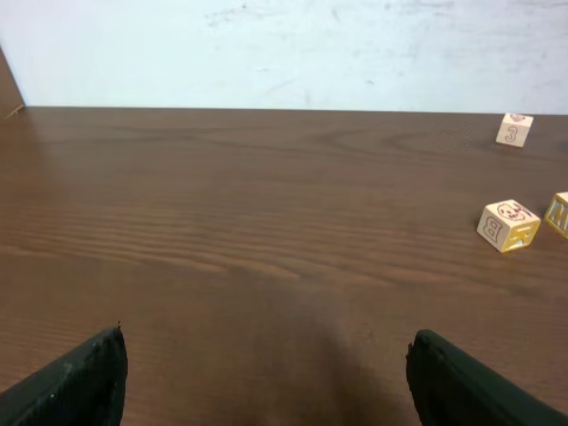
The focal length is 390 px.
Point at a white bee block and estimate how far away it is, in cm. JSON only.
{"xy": [516, 123], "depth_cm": 45.2}
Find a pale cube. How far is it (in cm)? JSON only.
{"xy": [508, 225], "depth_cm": 30.7}
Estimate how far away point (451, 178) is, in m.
0.416
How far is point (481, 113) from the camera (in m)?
0.545
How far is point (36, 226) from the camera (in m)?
0.386
